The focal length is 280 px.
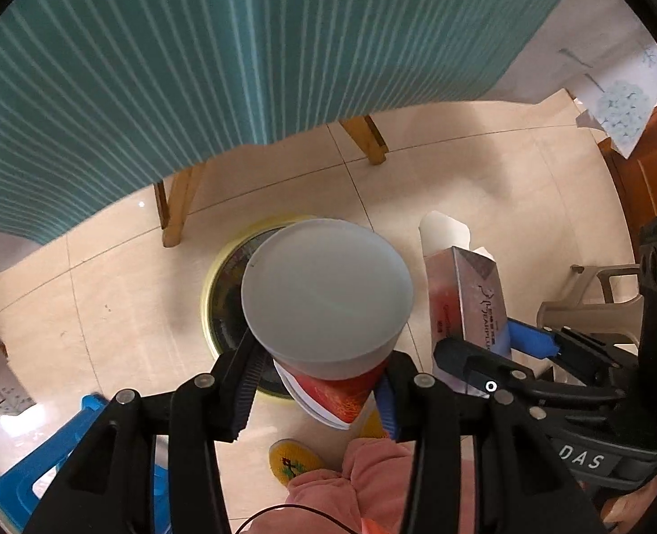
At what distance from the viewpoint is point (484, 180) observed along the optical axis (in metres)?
0.675

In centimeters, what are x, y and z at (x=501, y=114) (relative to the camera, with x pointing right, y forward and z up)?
(61.4, 72.2, 52.2)

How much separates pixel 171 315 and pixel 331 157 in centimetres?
52.9

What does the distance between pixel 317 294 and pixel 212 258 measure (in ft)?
1.823

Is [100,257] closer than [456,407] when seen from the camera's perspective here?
No

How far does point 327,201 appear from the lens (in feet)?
2.023

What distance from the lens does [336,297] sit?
80 mm

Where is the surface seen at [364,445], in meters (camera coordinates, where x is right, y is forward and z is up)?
(0.080, 0.502, -0.385)

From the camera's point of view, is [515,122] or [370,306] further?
[515,122]

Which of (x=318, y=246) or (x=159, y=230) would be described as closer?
(x=318, y=246)

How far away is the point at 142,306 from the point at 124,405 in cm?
61.6

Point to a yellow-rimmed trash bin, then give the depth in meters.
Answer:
[216,295], 0.340 meters

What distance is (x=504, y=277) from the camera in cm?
65.5

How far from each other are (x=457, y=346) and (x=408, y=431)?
0.251ft

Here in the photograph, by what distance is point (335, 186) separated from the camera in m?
0.622

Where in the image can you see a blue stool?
(37, 466)

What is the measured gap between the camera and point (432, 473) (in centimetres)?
4.6

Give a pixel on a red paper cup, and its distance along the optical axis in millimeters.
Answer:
(328, 300), 80 millimeters

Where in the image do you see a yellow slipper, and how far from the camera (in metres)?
[292, 461], 0.499 metres

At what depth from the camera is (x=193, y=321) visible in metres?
0.557

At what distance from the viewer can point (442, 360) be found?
133mm
